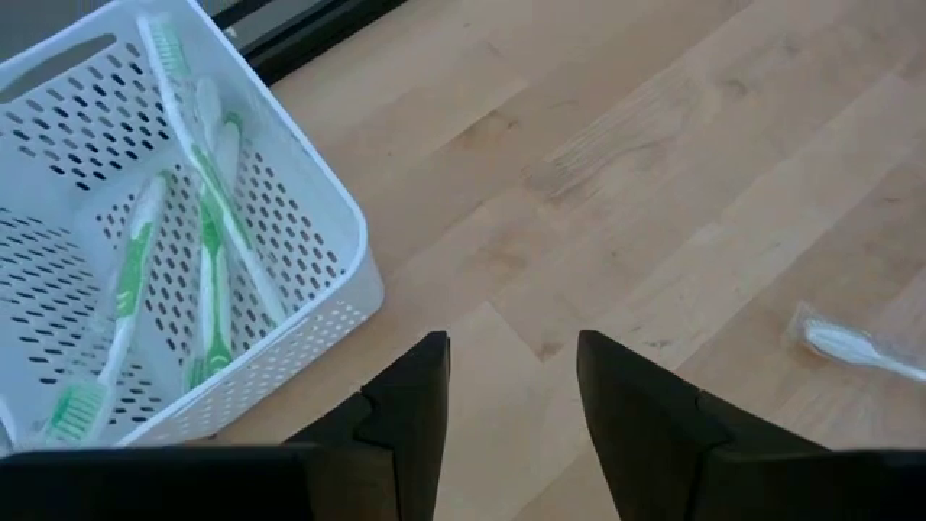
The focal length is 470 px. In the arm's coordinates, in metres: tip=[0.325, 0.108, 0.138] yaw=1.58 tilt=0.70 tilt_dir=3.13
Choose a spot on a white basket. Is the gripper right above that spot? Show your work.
White basket: at (88, 139)
Where the gripper would land: (482, 397)
Error right in the image ~ -0.221 m
Error up in the image ~ 0.137 m
Image right, in the arm's axes = (cos(yaw), sin(yaw)) = (cos(1.58), sin(1.58)) = (-0.009, 1.000)
Image up, in the arm's axes = (-sin(yaw), cos(yaw)) = (-1.000, -0.009)
Move = error right * image right + error up * image up = -0.221 * (-0.009, 1.000) + 0.137 * (-1.000, -0.009) = (-0.135, -0.222) m
Target = tip + move = (0.325, 0.108) + (-0.135, -0.222) = (0.190, -0.114) m
Distance to move = sqrt((-0.135)**2 + (-0.222)**2) = 0.260 m
Lined up (within 0.02 m)? 0.260 >= 0.02, so no
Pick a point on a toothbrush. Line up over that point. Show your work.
Toothbrush: at (81, 413)
Where the gripper would land: (482, 397)
Error right in the image ~ -0.151 m
Error up in the image ~ -0.012 m
Image right, in the arm's axes = (cos(yaw), sin(yaw)) = (cos(1.58), sin(1.58)) = (-0.009, 1.000)
Image up, in the arm's axes = (-sin(yaw), cos(yaw)) = (-1.000, -0.009)
Move = error right * image right + error up * image up = -0.151 * (-0.009, 1.000) + (-0.012) * (-1.000, -0.009) = (0.013, -0.151) m
Target = tip + move = (0.325, 0.108) + (0.013, -0.151) = (0.338, -0.043) m
Distance to move = sqrt(0.013**2 + (-0.151)**2) = 0.152 m
Lined up to begin with (within 0.02 m)? 0.152 >= 0.02, so no
